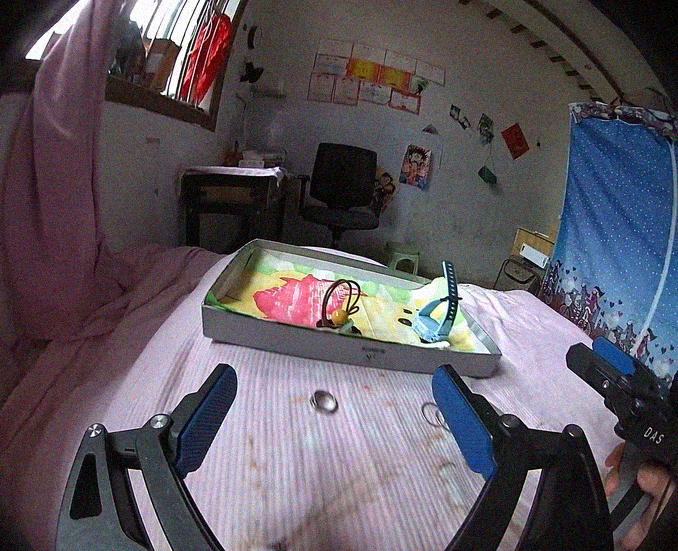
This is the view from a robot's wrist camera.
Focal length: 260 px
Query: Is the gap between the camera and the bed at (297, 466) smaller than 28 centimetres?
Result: yes
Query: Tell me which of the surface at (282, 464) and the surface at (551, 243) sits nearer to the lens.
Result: the surface at (282, 464)
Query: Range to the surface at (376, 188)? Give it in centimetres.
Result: about 205 centimetres
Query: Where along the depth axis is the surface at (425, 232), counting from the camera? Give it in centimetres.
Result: about 225 centimetres
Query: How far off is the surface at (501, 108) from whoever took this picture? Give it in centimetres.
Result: about 171 centimetres
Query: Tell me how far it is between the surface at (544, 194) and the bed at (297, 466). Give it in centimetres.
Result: about 338 centimetres
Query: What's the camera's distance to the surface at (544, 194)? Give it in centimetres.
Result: about 211 centimetres
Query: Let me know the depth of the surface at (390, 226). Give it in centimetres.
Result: about 220 centimetres
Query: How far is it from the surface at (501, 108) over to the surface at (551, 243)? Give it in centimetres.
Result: about 163 centimetres
